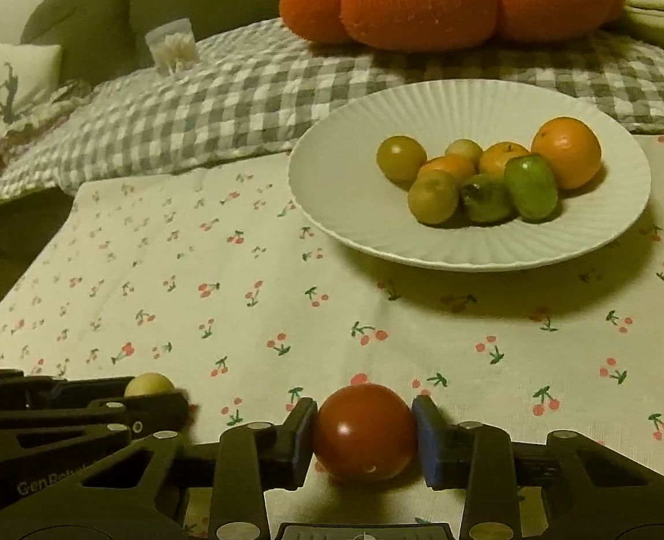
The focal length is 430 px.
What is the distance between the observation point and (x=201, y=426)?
0.588 feet

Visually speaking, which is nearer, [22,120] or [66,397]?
[66,397]

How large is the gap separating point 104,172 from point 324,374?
15.48 inches

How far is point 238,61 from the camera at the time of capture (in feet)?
1.382

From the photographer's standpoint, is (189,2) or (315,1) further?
(189,2)

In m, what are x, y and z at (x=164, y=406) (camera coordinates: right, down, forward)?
(-0.073, 0.057, 0.169)

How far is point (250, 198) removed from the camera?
325 millimetres

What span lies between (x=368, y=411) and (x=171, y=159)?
0.356 metres

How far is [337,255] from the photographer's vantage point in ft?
0.778

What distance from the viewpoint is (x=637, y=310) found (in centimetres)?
16.2

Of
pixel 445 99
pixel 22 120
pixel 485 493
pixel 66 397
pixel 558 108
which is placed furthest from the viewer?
pixel 22 120

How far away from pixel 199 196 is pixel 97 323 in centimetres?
14.1

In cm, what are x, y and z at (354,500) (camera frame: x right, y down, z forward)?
(0.7, 8.2, 13.9)

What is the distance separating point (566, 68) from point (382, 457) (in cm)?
32.7

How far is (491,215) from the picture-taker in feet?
0.694

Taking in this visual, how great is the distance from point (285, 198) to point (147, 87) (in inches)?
13.50

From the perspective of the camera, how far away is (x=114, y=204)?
1.325 feet

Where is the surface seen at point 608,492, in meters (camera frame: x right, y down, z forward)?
(0.047, 0.038, 0.056)

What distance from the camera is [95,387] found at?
170 millimetres

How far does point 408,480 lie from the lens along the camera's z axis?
0.457ft

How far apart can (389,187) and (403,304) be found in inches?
3.45

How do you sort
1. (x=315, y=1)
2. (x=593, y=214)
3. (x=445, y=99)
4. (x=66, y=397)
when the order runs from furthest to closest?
(x=315, y=1)
(x=445, y=99)
(x=593, y=214)
(x=66, y=397)

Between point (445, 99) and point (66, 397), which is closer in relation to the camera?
point (66, 397)
